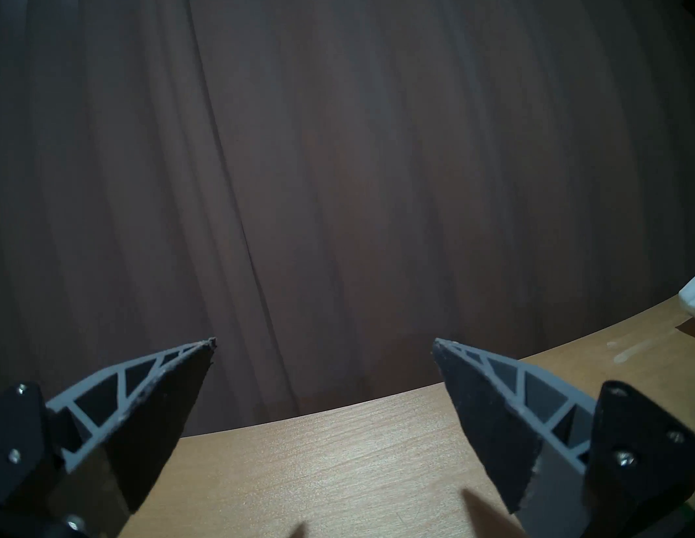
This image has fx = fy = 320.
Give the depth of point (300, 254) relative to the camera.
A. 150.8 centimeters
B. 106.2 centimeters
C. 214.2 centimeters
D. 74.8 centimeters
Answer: D
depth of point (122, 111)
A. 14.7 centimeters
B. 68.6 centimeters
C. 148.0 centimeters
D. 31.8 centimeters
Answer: B
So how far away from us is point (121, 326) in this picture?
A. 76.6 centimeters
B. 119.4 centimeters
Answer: A
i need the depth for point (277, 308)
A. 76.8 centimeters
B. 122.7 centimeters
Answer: A
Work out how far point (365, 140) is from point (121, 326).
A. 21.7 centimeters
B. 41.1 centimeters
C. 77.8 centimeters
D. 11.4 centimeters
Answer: C
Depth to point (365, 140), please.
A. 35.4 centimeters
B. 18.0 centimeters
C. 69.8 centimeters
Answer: C
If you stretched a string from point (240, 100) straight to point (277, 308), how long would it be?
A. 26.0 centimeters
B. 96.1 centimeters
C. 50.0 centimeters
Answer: C
